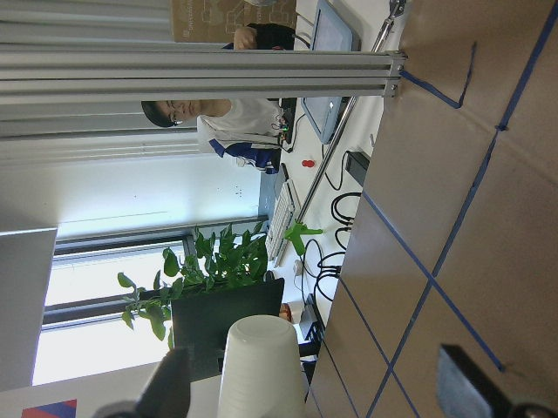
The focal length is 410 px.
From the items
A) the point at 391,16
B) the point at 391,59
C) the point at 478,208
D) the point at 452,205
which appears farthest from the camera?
the point at 391,16

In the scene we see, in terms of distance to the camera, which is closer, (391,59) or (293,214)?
(391,59)

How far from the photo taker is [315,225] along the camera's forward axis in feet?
4.035

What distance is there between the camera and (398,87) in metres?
0.636

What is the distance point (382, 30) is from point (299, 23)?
1.700 feet

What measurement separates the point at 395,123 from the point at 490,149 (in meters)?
0.203

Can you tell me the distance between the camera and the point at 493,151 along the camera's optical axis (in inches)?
19.04

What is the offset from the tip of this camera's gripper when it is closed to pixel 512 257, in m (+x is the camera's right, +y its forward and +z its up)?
(0.259, 0.313, 0.001)

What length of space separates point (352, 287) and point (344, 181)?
0.269m

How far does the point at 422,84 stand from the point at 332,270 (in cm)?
56.4

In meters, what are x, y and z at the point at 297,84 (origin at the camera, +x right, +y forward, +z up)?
(0.024, 0.582, 0.180)

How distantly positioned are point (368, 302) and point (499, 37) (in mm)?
534

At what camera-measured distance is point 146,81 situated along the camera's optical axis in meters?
0.517

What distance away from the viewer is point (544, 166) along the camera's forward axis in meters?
0.422

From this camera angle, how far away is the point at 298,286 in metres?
1.447

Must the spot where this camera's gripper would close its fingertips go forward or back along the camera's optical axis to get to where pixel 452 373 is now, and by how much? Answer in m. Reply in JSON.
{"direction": "back", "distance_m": 0.029}

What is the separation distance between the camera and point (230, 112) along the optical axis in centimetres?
166.1

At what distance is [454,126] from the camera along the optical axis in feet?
1.772

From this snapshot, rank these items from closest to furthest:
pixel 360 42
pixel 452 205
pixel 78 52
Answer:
1. pixel 78 52
2. pixel 452 205
3. pixel 360 42

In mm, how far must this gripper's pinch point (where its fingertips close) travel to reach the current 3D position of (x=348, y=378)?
875

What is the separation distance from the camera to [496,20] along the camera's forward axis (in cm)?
45.9

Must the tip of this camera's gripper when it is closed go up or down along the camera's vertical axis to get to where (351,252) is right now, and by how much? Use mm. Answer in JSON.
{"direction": "down", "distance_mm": 37}

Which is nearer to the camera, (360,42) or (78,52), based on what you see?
(78,52)

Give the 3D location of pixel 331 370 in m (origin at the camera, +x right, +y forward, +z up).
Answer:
(0.132, 1.048, -0.418)

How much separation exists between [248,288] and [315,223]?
0.279m

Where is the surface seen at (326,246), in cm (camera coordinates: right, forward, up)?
(13.3, 118.0, -10.8)
